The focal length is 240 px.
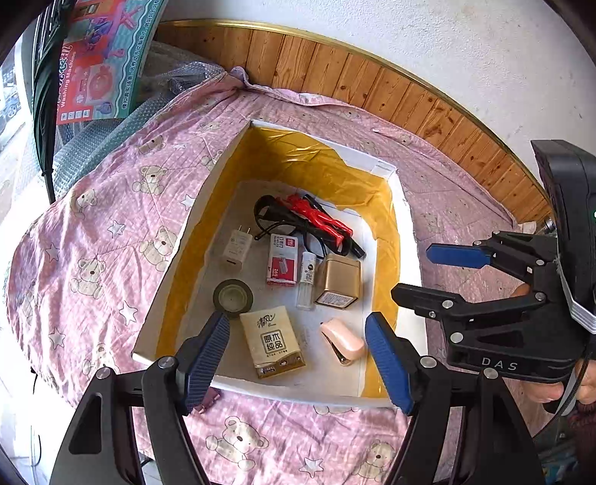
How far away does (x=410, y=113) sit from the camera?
0.559m

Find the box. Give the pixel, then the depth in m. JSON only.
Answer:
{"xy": [408, 262], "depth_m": 0.233}

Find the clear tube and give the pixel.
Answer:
[307,281]

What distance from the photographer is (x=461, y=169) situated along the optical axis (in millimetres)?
625

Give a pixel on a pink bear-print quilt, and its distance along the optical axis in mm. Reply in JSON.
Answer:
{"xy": [106, 242], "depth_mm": 255}

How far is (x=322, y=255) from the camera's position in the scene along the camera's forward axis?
0.344m

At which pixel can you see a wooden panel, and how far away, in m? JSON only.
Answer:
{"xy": [374, 89], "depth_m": 0.539}

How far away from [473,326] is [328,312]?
0.686 ft

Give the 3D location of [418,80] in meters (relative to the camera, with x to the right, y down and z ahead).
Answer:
(0.332, -0.454, 0.472)

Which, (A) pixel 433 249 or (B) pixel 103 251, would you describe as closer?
(A) pixel 433 249

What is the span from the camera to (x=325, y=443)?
0.643 feet

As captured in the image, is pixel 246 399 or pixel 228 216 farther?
pixel 228 216

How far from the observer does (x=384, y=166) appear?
1.044ft

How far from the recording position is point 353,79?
0.530 metres

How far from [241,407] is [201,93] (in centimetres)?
63.0

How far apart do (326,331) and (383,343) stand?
0.591 ft

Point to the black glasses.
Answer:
[274,216]

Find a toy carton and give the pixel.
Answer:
(102, 59)

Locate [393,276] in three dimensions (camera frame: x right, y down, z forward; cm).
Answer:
(11.2, 3.9, 25.6)

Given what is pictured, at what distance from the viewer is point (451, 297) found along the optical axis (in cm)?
12.0

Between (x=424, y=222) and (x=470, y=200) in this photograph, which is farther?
(x=470, y=200)

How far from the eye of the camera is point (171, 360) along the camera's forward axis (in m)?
0.070

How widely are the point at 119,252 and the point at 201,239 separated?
145mm
